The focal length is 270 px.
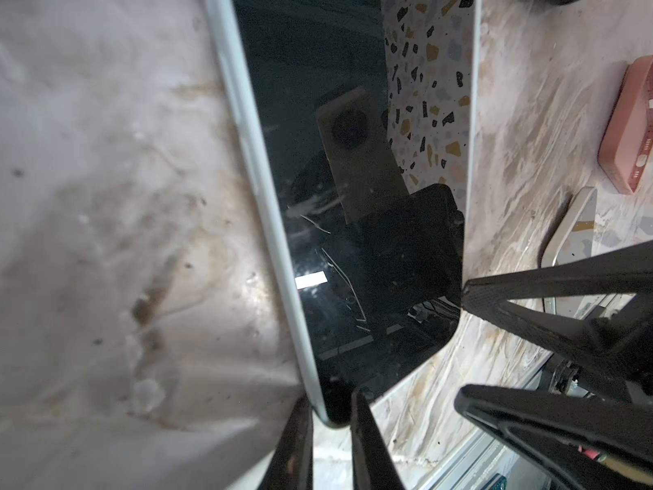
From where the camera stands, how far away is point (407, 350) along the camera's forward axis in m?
0.104

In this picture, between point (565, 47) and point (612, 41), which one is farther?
point (612, 41)

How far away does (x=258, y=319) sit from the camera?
76mm

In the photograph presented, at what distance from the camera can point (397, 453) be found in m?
0.140

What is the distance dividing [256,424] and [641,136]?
43.1 centimetres

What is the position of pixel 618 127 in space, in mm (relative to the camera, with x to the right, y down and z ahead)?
(223, -84, 209)

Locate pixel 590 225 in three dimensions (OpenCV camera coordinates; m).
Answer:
(0.214, -0.015, 0.219)

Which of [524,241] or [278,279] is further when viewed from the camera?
[524,241]

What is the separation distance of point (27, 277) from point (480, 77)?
0.144 metres

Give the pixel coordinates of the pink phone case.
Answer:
(631, 126)

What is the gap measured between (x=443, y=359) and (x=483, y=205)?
7.8 centimetres

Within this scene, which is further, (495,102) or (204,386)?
(495,102)

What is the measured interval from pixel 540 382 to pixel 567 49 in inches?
11.63

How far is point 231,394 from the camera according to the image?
77 mm

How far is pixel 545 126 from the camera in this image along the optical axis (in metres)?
0.153

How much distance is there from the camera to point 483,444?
0.222m

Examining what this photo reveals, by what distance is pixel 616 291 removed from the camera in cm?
9.1

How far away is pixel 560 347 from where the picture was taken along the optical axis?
113 millimetres
